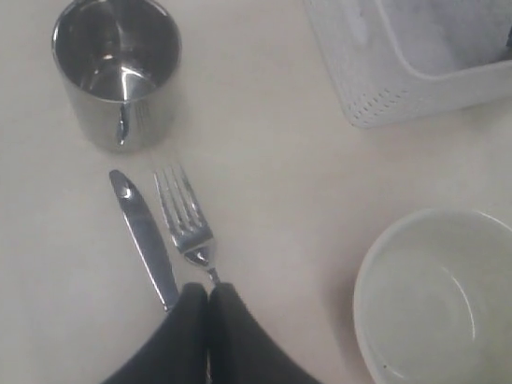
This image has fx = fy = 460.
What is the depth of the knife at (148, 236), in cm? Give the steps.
Actual span ~ 1.6 cm
Endpoints: (135, 243), (158, 232)
Span in pixels = sqrt((158 - 135)**2 + (243 - 232)**2) = 25 px
Distance from the camera = focal length * actual span / span in pixels = 460 * 1.6 / 25 = 29.4 cm
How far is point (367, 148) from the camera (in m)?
0.336
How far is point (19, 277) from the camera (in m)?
0.278
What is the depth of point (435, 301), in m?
0.297
